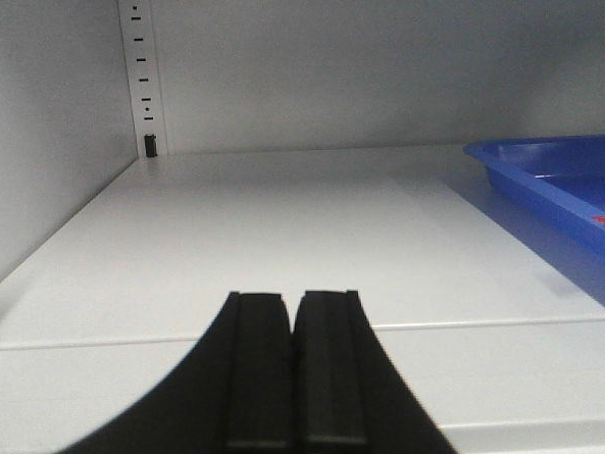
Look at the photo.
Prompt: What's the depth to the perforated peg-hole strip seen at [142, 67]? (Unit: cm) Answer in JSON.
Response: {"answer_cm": 51.7}

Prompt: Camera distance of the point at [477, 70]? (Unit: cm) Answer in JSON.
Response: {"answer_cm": 54.1}

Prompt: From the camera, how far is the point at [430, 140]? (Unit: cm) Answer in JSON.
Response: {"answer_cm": 56.6}

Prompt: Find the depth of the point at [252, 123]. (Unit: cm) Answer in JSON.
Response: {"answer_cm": 54.5}

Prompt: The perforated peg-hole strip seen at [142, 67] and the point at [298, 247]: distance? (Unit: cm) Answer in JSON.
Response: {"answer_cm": 32.3}

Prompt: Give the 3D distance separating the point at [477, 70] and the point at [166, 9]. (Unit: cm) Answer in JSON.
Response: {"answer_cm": 33.3}

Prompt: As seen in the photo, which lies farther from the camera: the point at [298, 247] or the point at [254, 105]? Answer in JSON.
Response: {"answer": "point at [254, 105]"}

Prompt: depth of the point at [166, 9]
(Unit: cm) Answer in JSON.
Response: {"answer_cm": 50.0}

